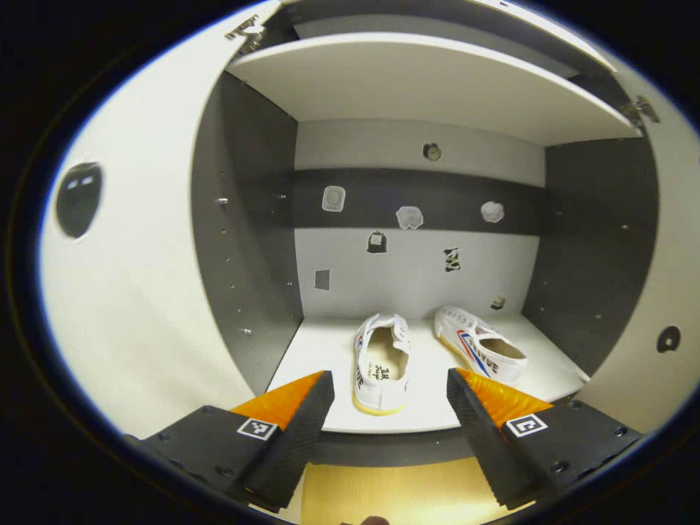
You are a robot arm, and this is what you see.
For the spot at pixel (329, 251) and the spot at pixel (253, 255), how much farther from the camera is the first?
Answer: 14.9 centimeters.
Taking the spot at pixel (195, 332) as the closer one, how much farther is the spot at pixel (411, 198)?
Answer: 19.5 centimeters.
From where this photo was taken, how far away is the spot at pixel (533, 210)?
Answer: 34.9 centimeters.
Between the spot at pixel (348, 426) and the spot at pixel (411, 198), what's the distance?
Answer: 39.7 centimeters.
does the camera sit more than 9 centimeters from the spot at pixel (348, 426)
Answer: Yes.
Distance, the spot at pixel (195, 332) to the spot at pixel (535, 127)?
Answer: 55.7 centimeters.
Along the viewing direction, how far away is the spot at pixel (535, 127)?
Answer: 22.8 centimeters.
